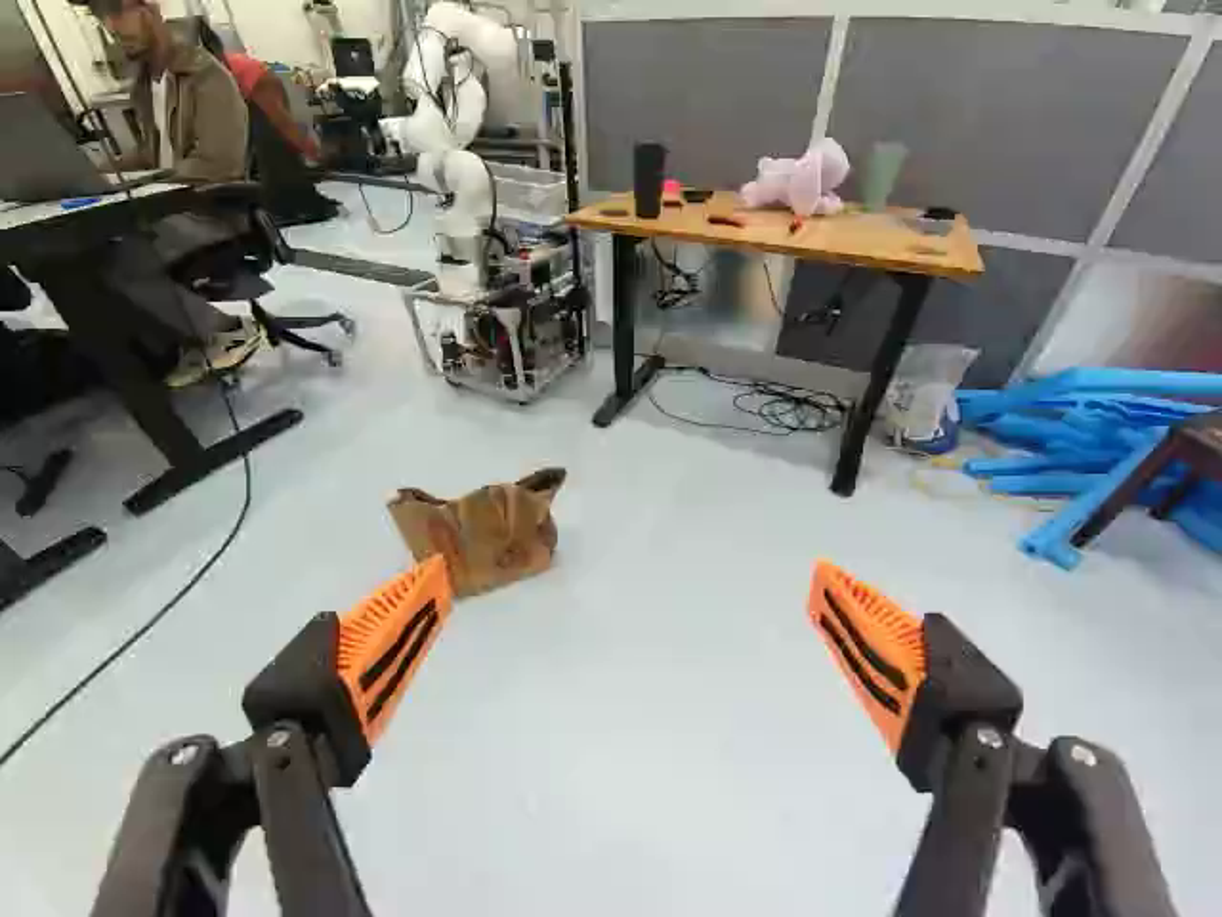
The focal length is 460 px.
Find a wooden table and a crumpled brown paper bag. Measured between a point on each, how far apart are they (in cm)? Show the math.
Wooden table: pixel (831, 234), depth ≈ 122.9 cm
Crumpled brown paper bag: pixel (489, 532), depth ≈ 109.0 cm
Offset in the image plane ≈ 118.0 cm
Depth offset = 122.9 - 109.0 = 13.9 cm
Total distance = √(offset in the image plane² + depth offset²) = √(118.0² + 13.9²) = 118.8 cm
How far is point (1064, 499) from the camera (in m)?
1.41
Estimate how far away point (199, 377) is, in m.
1.89
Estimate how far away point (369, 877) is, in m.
0.75
